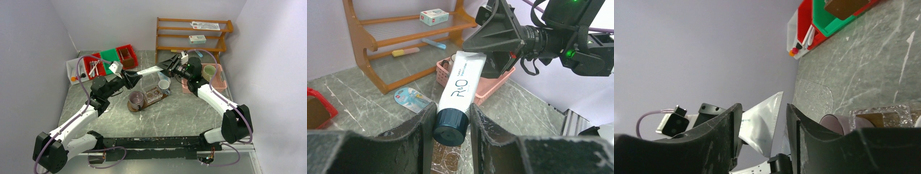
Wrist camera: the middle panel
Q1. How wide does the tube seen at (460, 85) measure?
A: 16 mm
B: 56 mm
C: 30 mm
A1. C

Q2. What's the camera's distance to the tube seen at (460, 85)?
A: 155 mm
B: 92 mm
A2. A

